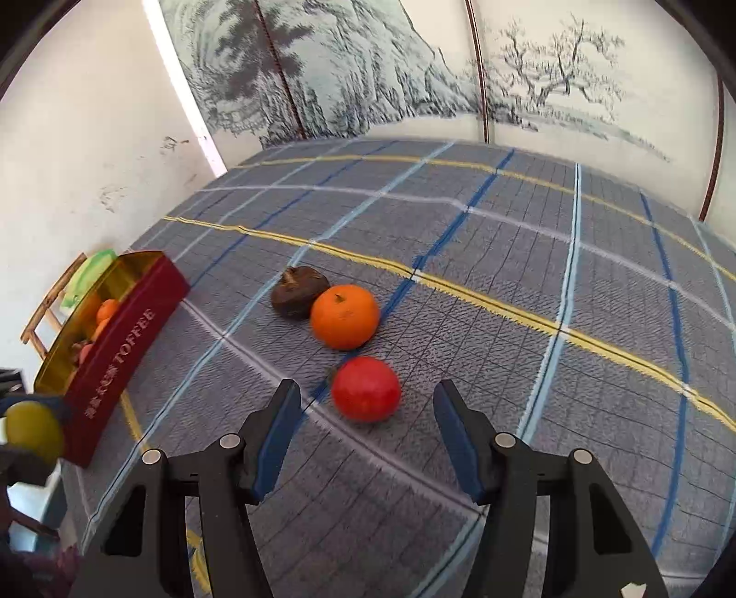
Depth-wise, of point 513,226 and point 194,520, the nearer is point 194,520.
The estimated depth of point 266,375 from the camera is 16 centimetres.
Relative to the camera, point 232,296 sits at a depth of 23 centimetres.
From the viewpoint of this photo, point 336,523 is 10 centimetres away.
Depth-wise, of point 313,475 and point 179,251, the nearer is point 313,475.
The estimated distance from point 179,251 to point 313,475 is 36 centimetres.
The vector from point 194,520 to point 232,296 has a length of 18 centimetres.
